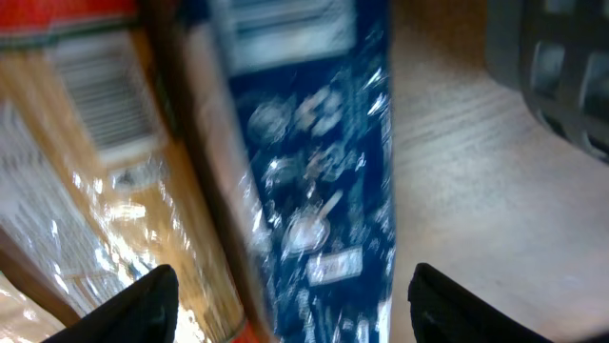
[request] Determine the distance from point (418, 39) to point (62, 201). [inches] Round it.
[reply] roughly 7 inches
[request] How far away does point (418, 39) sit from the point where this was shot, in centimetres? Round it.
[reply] roughly 15 centimetres
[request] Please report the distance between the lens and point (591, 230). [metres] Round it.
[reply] roughly 0.26 metres
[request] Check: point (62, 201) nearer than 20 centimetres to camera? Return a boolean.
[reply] true
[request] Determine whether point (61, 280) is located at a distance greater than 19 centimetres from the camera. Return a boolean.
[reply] false
